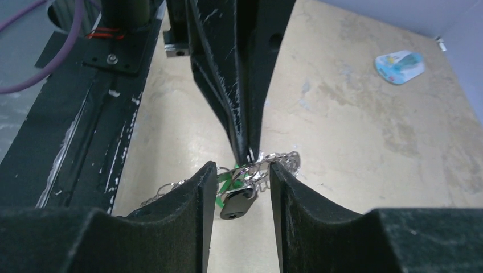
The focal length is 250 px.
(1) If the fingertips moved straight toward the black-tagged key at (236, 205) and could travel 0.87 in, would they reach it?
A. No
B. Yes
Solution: A. No
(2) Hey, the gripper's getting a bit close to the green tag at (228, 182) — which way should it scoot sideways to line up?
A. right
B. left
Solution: B. left
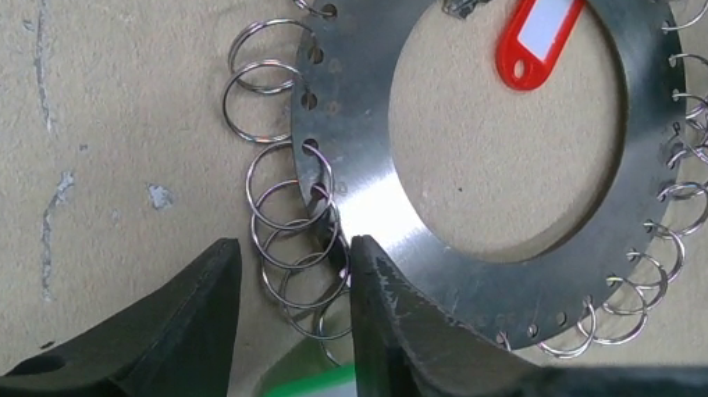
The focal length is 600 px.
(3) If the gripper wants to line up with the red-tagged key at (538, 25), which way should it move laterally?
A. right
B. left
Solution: A. right
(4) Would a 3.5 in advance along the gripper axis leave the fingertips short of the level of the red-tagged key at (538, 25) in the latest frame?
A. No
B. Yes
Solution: A. No
